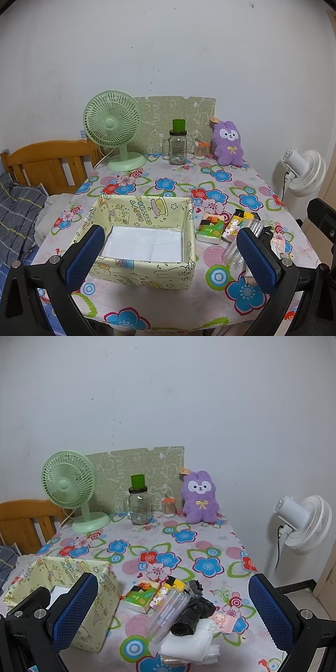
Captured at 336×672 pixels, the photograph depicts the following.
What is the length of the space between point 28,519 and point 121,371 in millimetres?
897

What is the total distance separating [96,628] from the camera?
22.3cm

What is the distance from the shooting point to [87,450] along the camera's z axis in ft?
2.42

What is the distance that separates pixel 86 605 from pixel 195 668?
0.778 ft

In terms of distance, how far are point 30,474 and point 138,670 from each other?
0.99 meters

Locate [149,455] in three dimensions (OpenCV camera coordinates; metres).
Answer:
(-0.078, -0.207, 0.750)

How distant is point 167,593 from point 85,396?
0.82 metres

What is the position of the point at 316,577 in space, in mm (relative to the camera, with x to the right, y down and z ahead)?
(1178, 543, 988)

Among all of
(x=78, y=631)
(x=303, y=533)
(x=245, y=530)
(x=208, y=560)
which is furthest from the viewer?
(x=245, y=530)

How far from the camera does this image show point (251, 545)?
88.5 cm

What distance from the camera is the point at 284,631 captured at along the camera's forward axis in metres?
0.06

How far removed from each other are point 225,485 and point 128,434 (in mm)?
475

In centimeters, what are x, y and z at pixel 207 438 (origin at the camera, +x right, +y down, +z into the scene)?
(16.1, -27.7, 72.3)

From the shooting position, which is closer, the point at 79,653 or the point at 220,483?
the point at 79,653

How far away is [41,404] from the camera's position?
642mm

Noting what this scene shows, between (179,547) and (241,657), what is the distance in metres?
0.36

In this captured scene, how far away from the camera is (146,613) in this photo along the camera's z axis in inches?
12.18

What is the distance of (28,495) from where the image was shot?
79.8 centimetres

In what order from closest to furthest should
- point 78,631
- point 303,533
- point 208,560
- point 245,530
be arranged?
point 78,631 < point 208,560 < point 303,533 < point 245,530

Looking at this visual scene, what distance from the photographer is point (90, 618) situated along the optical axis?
8.39 inches

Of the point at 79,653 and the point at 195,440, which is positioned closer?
the point at 79,653

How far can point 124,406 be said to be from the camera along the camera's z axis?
2.222ft

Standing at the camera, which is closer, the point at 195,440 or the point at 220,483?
the point at 195,440
